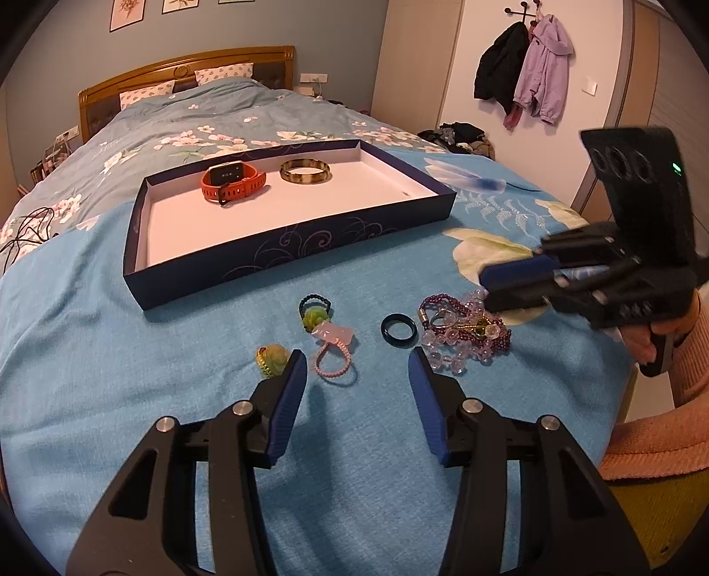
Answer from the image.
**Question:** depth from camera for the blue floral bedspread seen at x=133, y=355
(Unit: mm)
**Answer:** 119 millimeters or so.

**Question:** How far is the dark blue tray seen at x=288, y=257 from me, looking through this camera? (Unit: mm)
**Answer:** Somewhere near 192 millimeters.

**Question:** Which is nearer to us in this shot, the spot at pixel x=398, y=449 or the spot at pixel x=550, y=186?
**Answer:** Pretty sure it's the spot at pixel x=398, y=449.

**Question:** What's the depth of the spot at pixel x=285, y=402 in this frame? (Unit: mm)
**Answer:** Its depth is about 84 millimeters.

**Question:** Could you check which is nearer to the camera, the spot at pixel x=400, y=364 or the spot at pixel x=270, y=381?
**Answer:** The closer one is the spot at pixel x=270, y=381.

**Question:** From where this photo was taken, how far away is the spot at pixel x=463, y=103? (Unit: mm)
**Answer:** Close to 1516 millimeters.

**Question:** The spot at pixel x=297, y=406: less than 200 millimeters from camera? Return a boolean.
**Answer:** True

